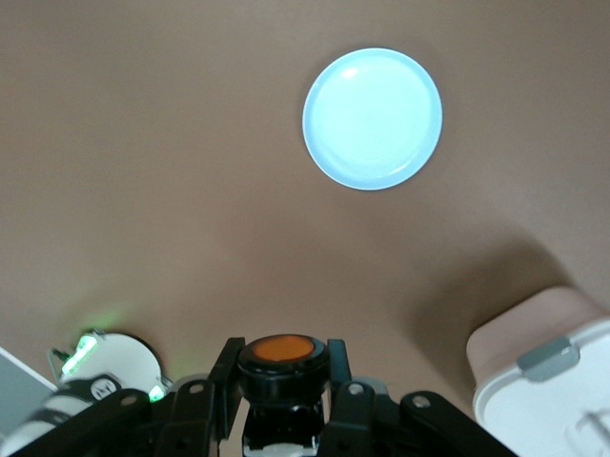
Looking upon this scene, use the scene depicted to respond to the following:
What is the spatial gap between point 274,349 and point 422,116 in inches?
17.57

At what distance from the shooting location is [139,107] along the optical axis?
0.544 metres

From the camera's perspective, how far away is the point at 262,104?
20.62 inches

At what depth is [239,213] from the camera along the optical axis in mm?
582

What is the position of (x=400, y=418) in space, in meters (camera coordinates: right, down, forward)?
(0.027, 0.055, 0.109)

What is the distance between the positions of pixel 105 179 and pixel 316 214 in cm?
34.4

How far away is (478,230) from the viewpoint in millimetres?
550

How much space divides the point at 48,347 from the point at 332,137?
0.683 meters

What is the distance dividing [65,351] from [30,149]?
0.392 meters

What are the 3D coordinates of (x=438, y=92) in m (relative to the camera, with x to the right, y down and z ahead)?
(0.176, -0.188, 0.494)

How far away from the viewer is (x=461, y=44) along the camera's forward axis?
47.2 cm

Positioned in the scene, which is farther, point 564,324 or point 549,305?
point 549,305

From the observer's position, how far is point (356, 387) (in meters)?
0.117

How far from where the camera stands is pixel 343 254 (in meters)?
0.586

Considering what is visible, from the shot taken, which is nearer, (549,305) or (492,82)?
(492,82)

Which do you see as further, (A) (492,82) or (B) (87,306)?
(B) (87,306)

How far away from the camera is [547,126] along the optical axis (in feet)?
1.614
